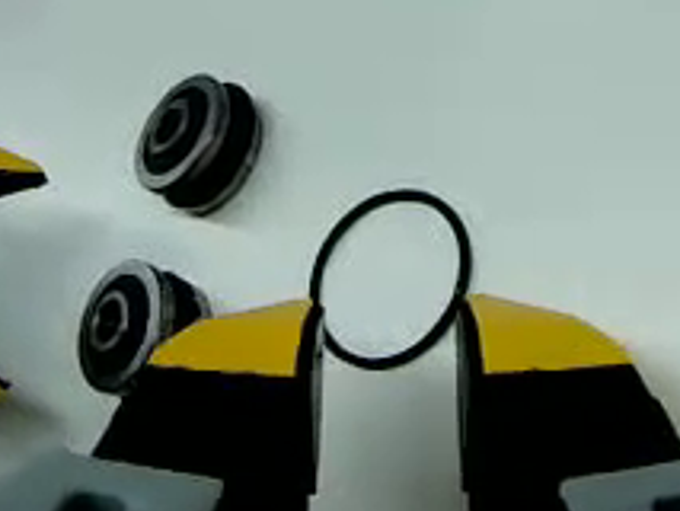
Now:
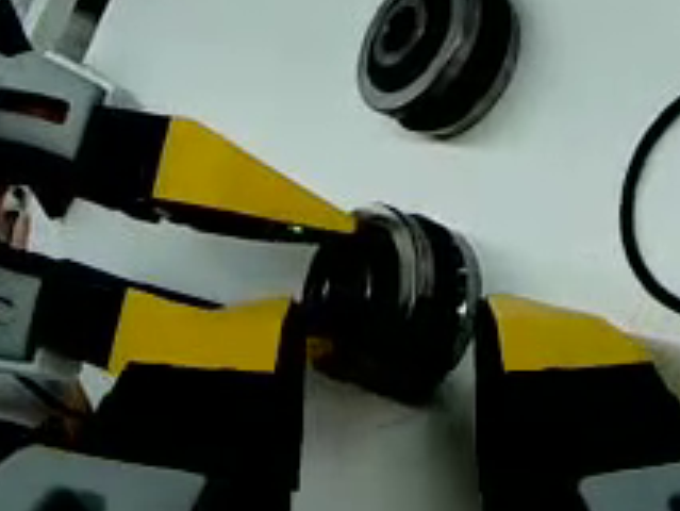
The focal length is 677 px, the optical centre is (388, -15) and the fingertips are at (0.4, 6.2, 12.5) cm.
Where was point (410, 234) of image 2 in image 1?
[160, 288]
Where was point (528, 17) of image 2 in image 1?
[270, 125]
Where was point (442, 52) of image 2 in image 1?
[196, 147]
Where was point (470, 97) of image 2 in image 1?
[219, 183]
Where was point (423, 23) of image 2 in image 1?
[185, 123]
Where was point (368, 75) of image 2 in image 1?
[142, 159]
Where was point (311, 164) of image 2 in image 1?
[94, 223]
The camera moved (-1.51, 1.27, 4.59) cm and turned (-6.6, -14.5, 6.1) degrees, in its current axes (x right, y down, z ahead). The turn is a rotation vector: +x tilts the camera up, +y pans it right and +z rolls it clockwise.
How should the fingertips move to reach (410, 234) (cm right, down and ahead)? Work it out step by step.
In image 1: (160, 288)
Lens distortion: too large to triangulate
Depth ≈ 13.3 cm
Right of the camera ≈ 0.4 cm
Down from the camera ≈ 5.1 cm
From the fingertips = (right, down, depth) − fingertips = (0.4, 5.1, 13.3) − (0.4, 6.2, 12.5) = (0.0, -1.1, 0.8) cm
If I closed now, would that point be between the fingertips? maybe
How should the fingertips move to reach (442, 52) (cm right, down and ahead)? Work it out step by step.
In image 1: (196, 147)
Lens distortion: too large to triangulate
Depth ≈ 15.3 cm
Right of the camera = (x − centre x) × depth ÷ focal length = (442 − 388) × 15.3 ÷ 677 = 1.2 cm
Down from the camera = (y − centre y) × depth ÷ focal length = (52 − (-15)) × 15.3 ÷ 677 = 1.5 cm
From the fingertips = (right, down, depth) − fingertips = (1.2, 1.5, 15.3) − (0.4, 6.2, 12.5) = (0.8, -4.7, 2.8) cm
If I closed now, would that point be between the fingertips? no
